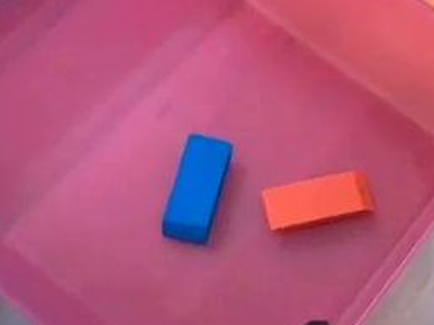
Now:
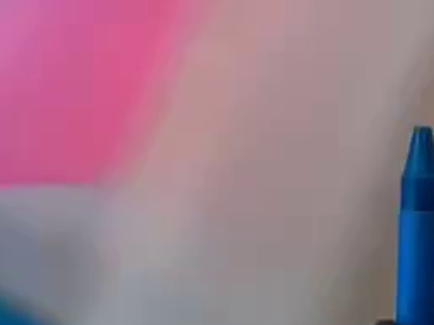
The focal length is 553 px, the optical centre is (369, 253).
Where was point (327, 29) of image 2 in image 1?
out of view
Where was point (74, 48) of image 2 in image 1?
out of view
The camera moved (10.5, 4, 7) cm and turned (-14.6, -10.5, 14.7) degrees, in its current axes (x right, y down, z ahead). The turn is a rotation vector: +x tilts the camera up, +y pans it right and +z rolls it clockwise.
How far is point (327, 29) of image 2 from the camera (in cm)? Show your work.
Match in image 1: out of view, so can't triangulate
Estimated depth ≈ 17.2 cm
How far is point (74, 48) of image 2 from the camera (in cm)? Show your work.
Match in image 1: out of view, so can't triangulate
Estimated depth ≈ 18.1 cm
